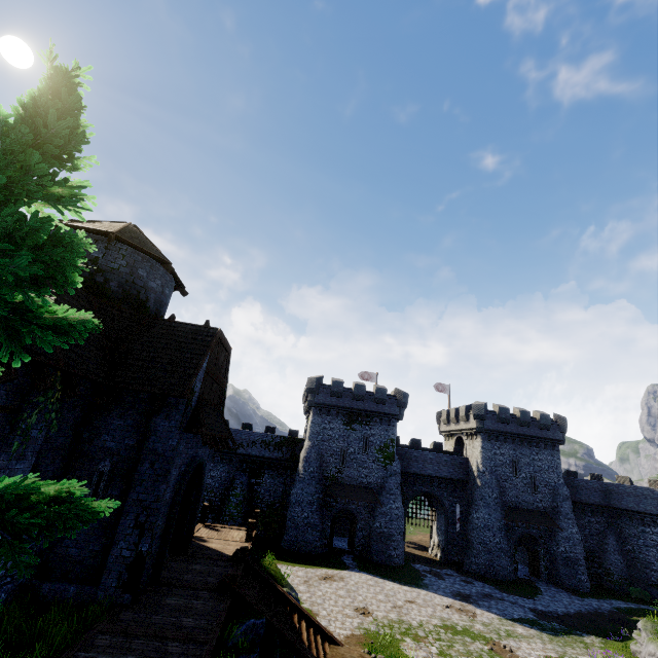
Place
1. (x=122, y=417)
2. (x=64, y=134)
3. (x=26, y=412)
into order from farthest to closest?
(x=122, y=417), (x=26, y=412), (x=64, y=134)

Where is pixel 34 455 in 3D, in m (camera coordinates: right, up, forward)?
(-7.68, -3.31, 8.58)

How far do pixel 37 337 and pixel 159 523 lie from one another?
9.07 meters

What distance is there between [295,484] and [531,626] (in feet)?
69.8

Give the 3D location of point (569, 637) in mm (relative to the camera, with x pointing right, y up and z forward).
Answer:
(14902, -19177, 20422)

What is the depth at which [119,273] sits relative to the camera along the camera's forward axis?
44.3 ft

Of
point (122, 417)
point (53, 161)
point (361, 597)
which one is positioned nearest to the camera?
point (53, 161)

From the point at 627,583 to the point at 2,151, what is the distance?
54476 millimetres

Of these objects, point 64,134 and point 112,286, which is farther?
point 112,286

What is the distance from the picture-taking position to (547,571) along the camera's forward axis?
34125 mm

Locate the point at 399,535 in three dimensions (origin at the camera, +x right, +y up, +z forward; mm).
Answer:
(7124, -20853, 33281)

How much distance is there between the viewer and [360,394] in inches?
1463

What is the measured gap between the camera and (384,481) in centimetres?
3525

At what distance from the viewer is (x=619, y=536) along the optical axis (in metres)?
36.8

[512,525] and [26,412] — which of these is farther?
[512,525]

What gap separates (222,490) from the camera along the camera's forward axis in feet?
118

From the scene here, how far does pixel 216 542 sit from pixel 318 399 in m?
21.5

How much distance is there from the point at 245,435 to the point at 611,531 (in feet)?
140

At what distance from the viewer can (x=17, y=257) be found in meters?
3.05

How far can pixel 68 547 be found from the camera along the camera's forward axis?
9.72m

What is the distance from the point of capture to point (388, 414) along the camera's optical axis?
37.4 metres

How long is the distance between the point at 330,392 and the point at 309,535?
14.0 meters

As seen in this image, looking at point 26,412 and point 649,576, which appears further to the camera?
point 649,576
